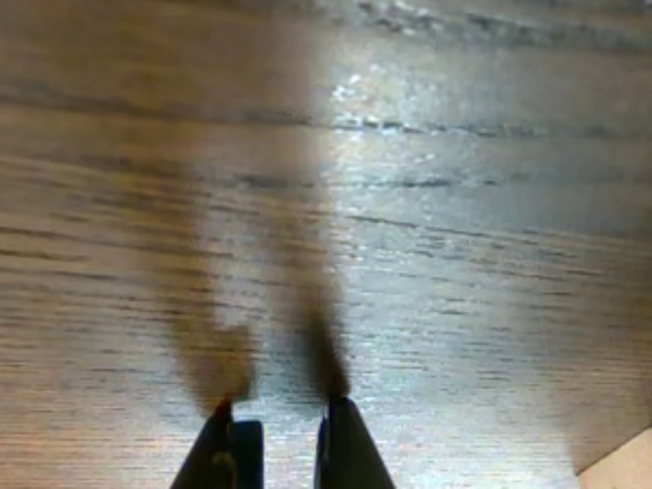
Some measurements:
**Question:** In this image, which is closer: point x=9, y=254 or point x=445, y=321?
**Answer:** That would be point x=9, y=254.

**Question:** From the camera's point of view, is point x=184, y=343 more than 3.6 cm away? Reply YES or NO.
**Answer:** YES

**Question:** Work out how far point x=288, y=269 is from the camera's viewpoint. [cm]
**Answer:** About 6.5 cm.

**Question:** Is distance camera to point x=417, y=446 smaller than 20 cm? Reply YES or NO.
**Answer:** YES

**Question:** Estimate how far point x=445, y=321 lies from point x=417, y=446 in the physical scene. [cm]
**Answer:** roughly 4.0 cm

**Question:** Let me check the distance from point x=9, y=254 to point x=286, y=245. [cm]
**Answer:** About 2.3 cm, straight-line.

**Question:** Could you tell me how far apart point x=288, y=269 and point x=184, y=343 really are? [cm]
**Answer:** It's about 1.6 cm.

